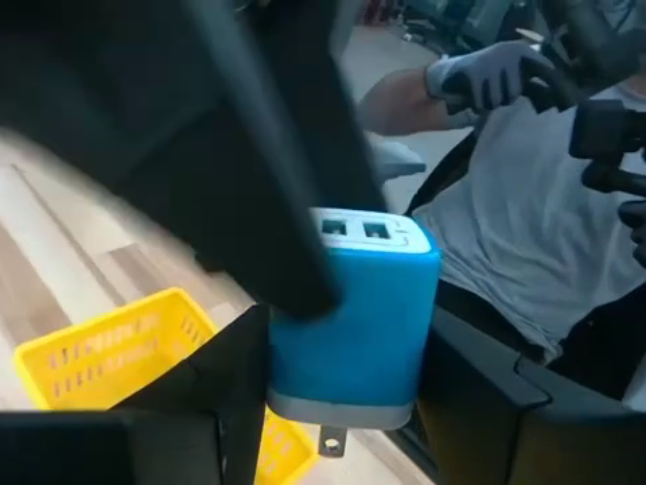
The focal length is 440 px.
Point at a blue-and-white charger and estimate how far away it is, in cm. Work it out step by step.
Position in the image: (353, 317)
Opposite edges: (331, 425), (369, 212)
Size in pixels = sqrt((369 - 331)**2 + (425 - 212)**2) = 216 px
True size ~ 4.4 cm
Distance from the camera = focal length * true size / size in pixels = 440 * 4.4 / 216 = 9.0 cm
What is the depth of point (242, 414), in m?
0.072
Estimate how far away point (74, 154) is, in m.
0.065
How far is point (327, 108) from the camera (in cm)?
12.4
